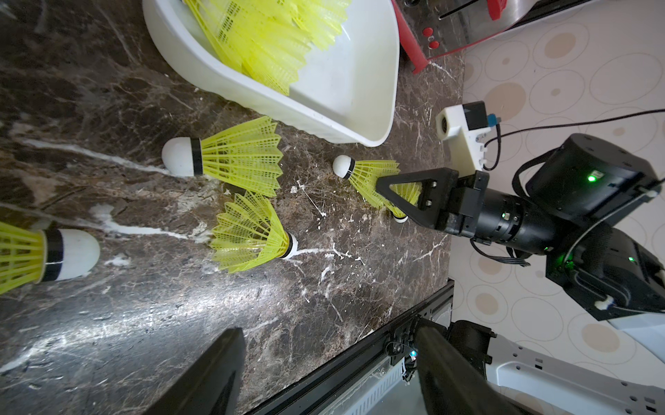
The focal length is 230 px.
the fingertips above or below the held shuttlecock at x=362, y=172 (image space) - below
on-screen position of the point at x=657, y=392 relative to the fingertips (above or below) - below
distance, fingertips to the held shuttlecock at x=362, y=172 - 22 cm
